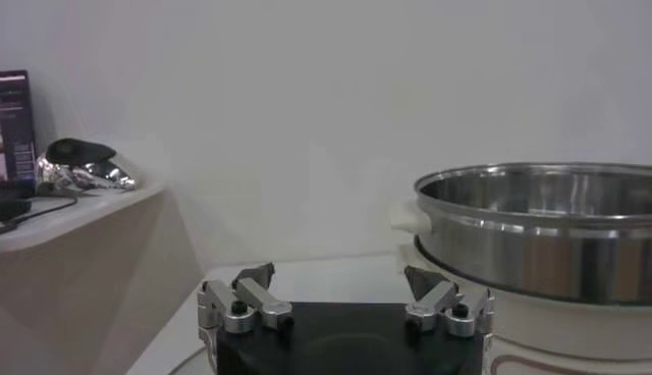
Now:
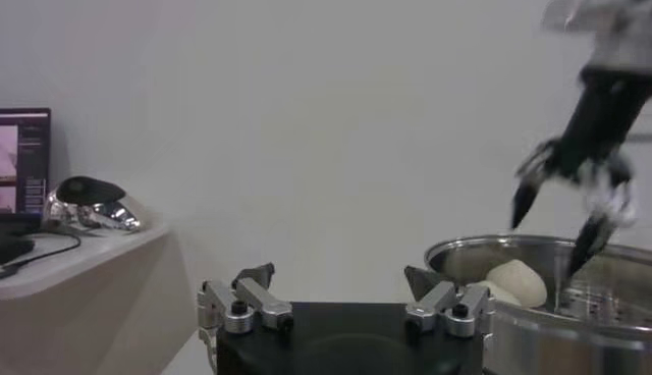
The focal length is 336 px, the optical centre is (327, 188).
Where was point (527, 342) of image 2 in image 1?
[512, 244]
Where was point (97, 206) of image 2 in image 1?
[89, 166]
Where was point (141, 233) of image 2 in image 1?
[136, 191]
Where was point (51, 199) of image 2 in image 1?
[41, 164]
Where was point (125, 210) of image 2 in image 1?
[118, 169]
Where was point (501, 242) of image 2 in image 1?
[489, 171]
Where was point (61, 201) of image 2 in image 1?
[52, 163]
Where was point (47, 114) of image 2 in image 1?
[24, 77]
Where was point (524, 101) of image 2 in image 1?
[513, 33]
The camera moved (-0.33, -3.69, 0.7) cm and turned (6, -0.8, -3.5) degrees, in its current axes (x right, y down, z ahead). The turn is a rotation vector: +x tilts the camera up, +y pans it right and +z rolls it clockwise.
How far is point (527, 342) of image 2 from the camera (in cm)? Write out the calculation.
Same point in image 1: (512, 244)
Lens distortion: small
Corrected for the turn = (512, 244) rotated by (-6, 0.8, 3.5) degrees = (518, 293)
Shift in y = 293 - 342 = -49 px
Pixels from centre = 293 - 188 = 105 px
Depth = (focal length * move down - pixels from centre * move ahead) / shift = (336 * (-3.69) - 105 * 0.7) / (-49) = (-1239.84 - 73.5) / (-49) = -1313.34 / (-49) = 26.8 cm
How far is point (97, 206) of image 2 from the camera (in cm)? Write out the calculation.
Same point in image 1: (89, 166)
Lens distortion: small
Corrected for the turn = (89, 166) rotated by (-6, 0.8, 3.5) degrees = (97, 187)
Shift in y = 187 - 206 = -19 px
Pixels from centre = 187 - 188 = -1 px
Depth = (focal length * move down - pixels from centre * move ahead) / shift = (336 * (-3.69) - (-1) * 0.7) / (-19) = (-1239.84 - (-0.7)) / (-19) = -1239.14 / (-19) = 65.2 cm
